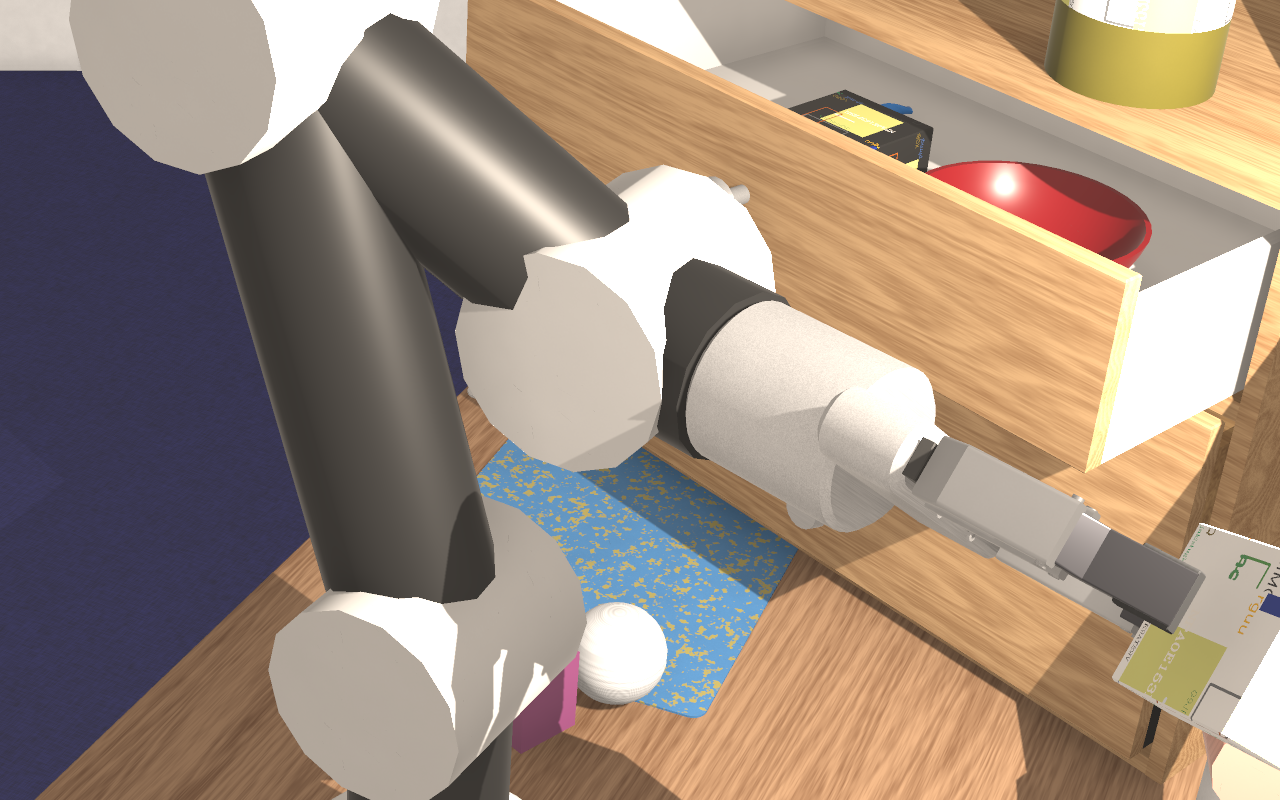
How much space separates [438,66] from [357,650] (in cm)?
24.7

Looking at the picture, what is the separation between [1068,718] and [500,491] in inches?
15.50

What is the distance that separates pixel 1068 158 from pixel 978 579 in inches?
10.64

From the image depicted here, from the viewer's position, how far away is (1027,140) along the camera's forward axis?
4.159 feet

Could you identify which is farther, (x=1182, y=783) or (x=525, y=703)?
(x=1182, y=783)

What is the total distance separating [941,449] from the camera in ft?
2.40

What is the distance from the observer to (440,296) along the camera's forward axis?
291.3cm

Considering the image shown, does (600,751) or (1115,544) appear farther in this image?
(600,751)

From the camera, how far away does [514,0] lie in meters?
1.15

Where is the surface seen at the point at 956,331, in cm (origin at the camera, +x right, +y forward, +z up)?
(15.0, 97.4, 3.2)

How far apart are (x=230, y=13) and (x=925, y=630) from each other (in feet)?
2.10

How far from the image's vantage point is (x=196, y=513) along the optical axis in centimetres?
241.2

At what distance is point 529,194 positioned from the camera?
831mm

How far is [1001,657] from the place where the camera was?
1172 millimetres

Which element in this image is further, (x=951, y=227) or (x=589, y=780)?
(x=589, y=780)

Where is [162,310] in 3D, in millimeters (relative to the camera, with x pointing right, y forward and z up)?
(-655, 2821, 123)

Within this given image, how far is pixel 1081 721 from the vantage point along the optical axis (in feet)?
3.74

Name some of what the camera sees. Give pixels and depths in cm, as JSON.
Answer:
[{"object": "ball", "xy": [620, 653], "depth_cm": 111.8}]
